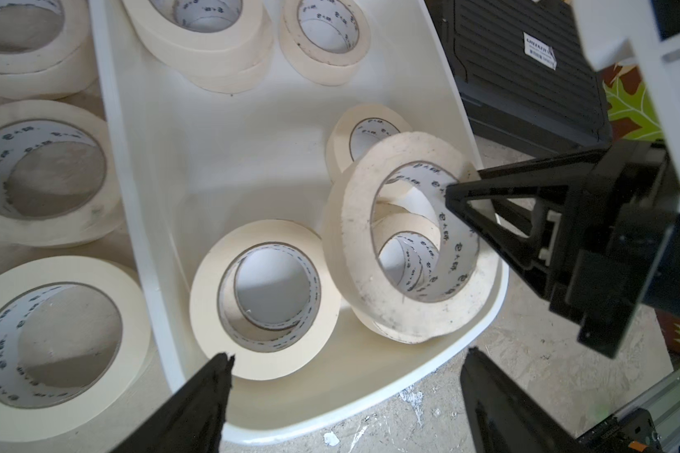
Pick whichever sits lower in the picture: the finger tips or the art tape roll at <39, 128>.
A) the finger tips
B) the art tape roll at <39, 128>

A

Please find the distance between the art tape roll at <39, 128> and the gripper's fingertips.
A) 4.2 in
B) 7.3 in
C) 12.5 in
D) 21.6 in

C

